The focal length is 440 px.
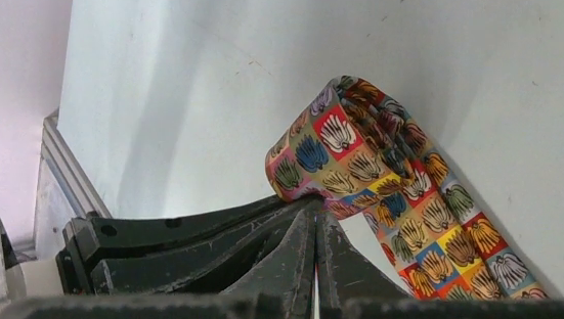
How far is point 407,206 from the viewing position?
258 millimetres

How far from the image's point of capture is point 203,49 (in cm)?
40.7

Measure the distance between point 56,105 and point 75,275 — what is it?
61.8 centimetres

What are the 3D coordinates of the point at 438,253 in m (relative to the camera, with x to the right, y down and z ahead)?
(0.090, 0.054, 0.245)

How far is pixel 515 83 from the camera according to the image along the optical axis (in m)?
0.214

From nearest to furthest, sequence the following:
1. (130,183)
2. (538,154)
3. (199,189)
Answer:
(538,154)
(199,189)
(130,183)

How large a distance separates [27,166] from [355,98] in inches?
28.73

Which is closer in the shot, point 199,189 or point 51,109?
point 199,189

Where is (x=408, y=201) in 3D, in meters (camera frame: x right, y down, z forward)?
(0.076, 0.025, 0.256)

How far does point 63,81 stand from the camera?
66.6 cm

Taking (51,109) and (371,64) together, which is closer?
(371,64)

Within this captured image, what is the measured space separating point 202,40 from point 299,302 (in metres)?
0.363

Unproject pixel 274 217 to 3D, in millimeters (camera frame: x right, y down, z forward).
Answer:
(-3, 31, 241)

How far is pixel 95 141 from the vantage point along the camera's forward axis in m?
0.604

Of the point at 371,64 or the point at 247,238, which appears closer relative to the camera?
the point at 247,238

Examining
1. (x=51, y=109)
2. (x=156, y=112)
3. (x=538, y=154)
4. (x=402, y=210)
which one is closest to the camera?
(x=538, y=154)

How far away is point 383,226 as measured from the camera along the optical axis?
27.5cm

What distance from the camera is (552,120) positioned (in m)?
0.203

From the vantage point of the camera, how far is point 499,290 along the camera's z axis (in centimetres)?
22.6

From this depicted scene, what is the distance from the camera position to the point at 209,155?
41.8cm

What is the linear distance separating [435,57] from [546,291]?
0.452 feet

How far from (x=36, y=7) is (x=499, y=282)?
2.208ft

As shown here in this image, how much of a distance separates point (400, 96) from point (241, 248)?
131 mm
